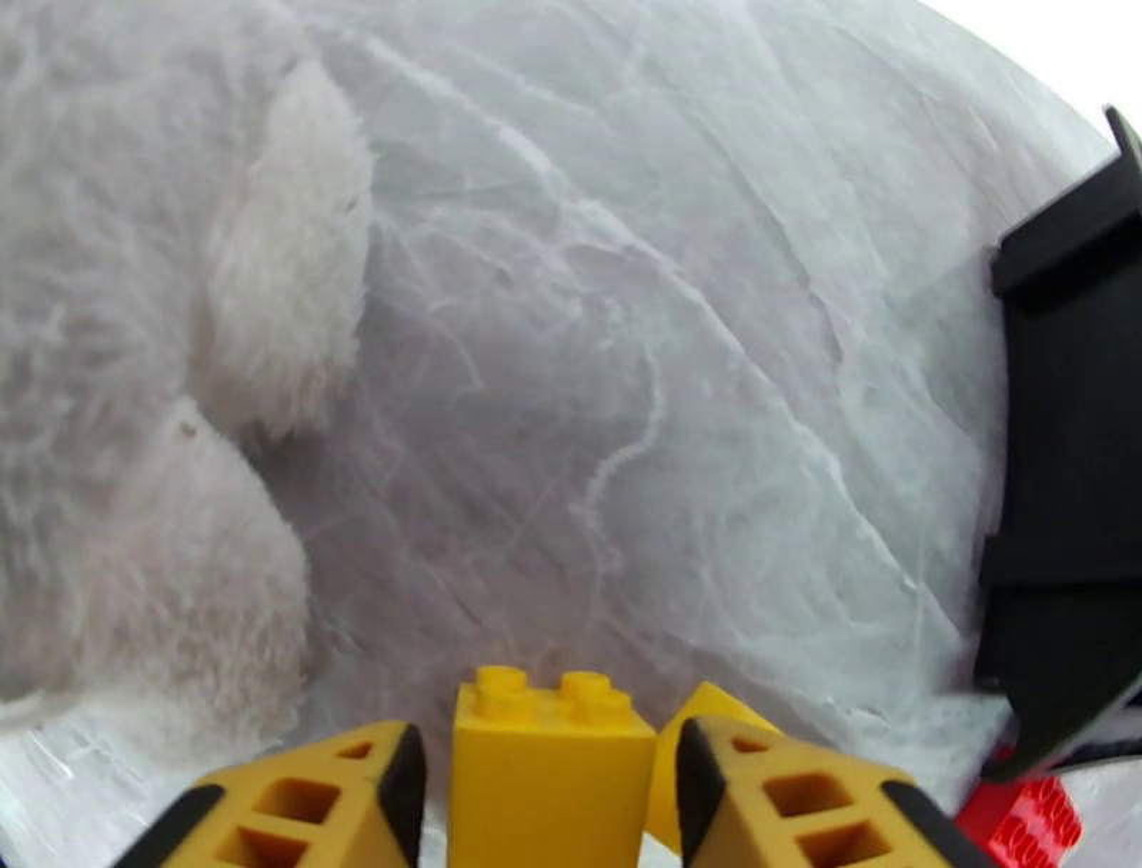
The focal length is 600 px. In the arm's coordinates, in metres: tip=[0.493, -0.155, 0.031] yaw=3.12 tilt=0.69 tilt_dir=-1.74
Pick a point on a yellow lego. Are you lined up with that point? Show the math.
Yellow lego: at (546, 771)
Going straight down, the gripper lands at: (567, 741)
Gap right in the image ≈ -0.006 m
Gap up in the image ≈ 0.001 m
Image right, in the arm's axes = (cos(yaw), sin(yaw)) = (cos(3.12), sin(3.12)) = (-1.000, 0.022)
Image up, in the arm's axes = (-sin(yaw), cos(yaw)) = (-0.022, -1.000)
Move = gap right × image right + gap up × image up = -0.006 × (-1.000, 0.022) + 0.001 × (-0.022, -1.000) = (0.006, -0.001) m
New position = tip + move = (0.493, -0.155) + (0.006, -0.001) = (0.499, -0.156) m
Distance to move = √(0.006² + (-0.001)²) = 0.006 m
Lined up (within 0.02 m)? 0.006 < 0.02, so yes
